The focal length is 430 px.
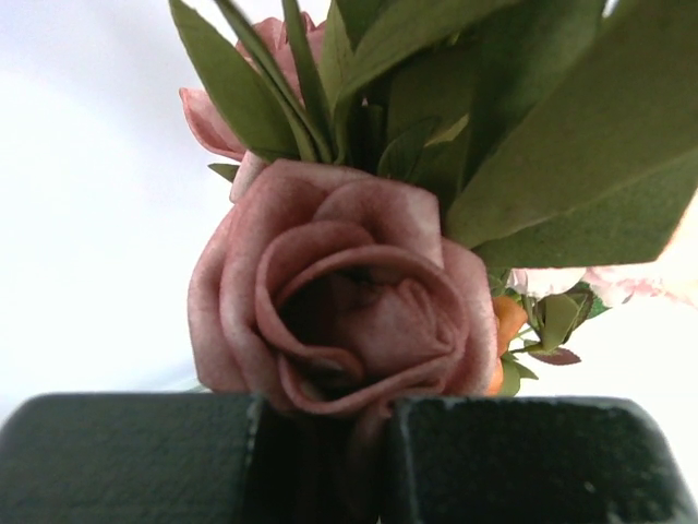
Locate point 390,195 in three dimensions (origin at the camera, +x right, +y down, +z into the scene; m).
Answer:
(0.008, -0.015, 0.089)

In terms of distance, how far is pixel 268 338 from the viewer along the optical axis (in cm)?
7.8

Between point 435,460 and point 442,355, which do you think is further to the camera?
point 442,355

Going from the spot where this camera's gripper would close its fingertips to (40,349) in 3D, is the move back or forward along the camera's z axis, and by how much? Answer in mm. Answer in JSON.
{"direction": "forward", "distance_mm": 222}

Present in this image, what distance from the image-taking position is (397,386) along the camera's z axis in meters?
0.073

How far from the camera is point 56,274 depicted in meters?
0.320

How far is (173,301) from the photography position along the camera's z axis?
1.391 ft

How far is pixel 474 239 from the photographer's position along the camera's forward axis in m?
0.097

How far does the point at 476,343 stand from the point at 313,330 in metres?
0.032

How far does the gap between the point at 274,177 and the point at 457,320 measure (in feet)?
0.157

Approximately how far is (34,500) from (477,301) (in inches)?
2.96

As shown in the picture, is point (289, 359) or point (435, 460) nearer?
point (435, 460)

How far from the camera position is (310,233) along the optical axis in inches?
3.29

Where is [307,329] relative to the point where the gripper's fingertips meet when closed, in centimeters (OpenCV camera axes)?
(-0.7, -0.5, -6.6)

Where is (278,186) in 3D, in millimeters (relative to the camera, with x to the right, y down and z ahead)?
(-15, -17, 90)

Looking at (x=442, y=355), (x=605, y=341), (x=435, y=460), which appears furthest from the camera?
(x=605, y=341)

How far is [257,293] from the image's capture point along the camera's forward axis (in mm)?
78

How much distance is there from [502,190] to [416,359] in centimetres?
4.0

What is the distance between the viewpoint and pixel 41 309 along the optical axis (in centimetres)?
33.7

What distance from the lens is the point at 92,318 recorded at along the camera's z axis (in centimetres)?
37.6

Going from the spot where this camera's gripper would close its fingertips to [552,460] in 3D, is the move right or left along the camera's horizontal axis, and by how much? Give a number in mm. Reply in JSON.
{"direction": "right", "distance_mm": 16}

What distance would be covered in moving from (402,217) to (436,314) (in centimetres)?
2.1

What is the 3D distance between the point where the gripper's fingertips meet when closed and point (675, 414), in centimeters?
62.2

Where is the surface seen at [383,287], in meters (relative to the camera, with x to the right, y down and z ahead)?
(0.006, 0.004, 0.083)

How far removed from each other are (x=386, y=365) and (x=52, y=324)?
38.0 centimetres

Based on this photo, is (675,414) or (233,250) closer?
(233,250)

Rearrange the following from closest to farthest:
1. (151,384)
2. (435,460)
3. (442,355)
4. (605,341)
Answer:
1. (435,460)
2. (442,355)
3. (151,384)
4. (605,341)
